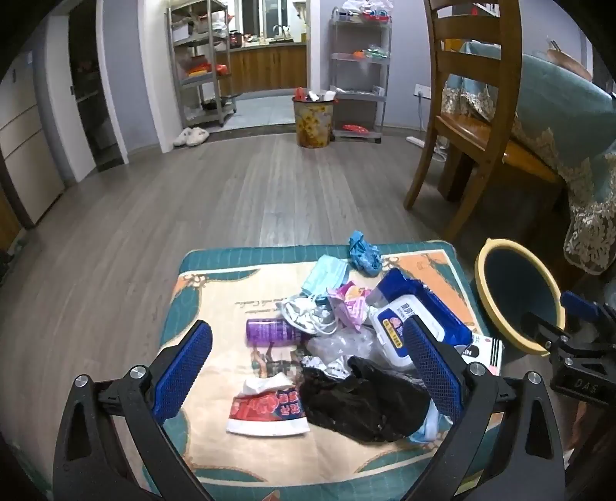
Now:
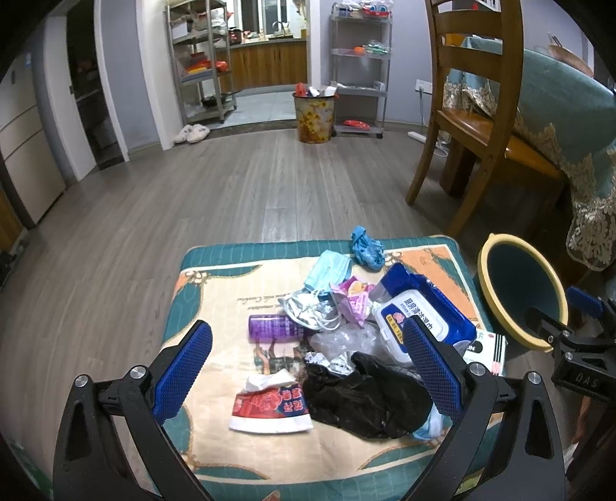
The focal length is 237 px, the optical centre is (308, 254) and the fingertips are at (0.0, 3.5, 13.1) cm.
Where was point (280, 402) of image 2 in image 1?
[277, 405]
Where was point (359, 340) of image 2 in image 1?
[355, 344]
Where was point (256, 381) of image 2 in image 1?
[254, 384]
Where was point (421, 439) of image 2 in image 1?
[417, 443]
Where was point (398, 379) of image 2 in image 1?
[394, 382]
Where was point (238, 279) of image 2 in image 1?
[237, 283]
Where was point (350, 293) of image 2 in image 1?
[347, 298]
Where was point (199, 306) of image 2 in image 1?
[197, 310]
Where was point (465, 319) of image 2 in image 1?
[461, 324]
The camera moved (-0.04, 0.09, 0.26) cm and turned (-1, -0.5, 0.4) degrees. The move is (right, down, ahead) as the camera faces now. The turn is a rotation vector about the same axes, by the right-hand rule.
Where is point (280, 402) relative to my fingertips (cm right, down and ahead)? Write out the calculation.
Match in image 1: (277, 405)
Lens distortion: too large to triangulate
Estimated depth ≈ 22.4 cm
Right of the camera ≈ -3.1 cm
Down from the camera ≈ 16.3 cm
From the fingertips = (right, down, depth) − fingertips = (-3.1, 16.3, 22.4) − (0.0, 3.5, 13.1) = (-3.1, 12.8, 9.3) cm
Between the fingers? no
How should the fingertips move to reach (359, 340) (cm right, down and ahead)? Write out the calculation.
Match in image 1: (355, 344)
Lens distortion: small
Without the rotation = (355, 344) rotated by (1, 0.5, -0.4) degrees = (357, 339)
Shift in x = 357 − 359 = -2 px, too small to triangulate
Estimated depth ≈ 25.7 cm
Right of the camera ≈ 5.8 cm
Down from the camera ≈ 9.9 cm
From the fingertips = (right, down, depth) − fingertips = (5.8, 9.9, 25.7) − (0.0, 3.5, 13.1) = (5.8, 6.4, 12.6) cm
Between the fingers? no
